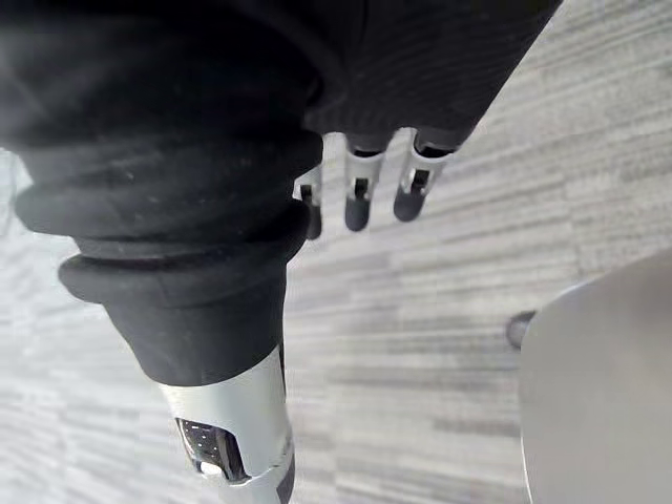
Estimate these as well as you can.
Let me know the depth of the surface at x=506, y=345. 54.7 cm
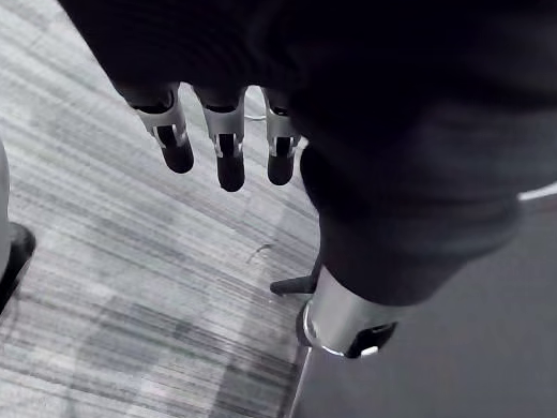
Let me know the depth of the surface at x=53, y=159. 53.7 cm
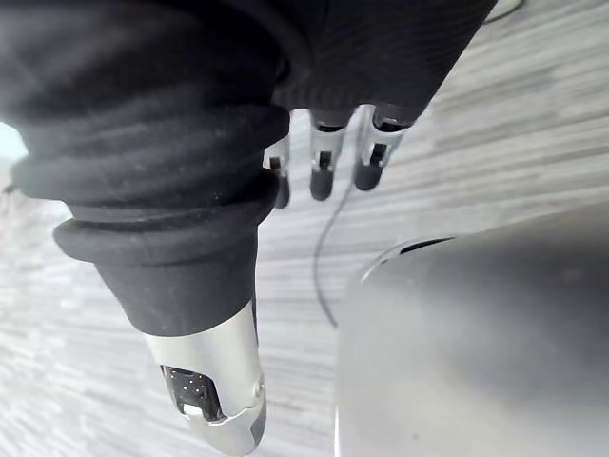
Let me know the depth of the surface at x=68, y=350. 129.8 cm
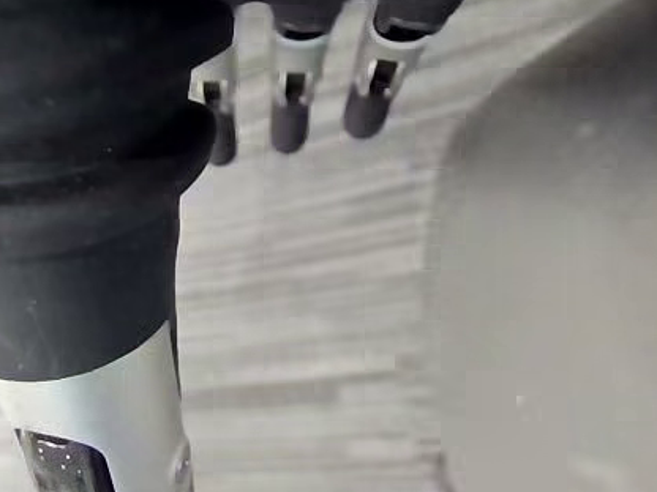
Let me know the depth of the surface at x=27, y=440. 6.4 cm
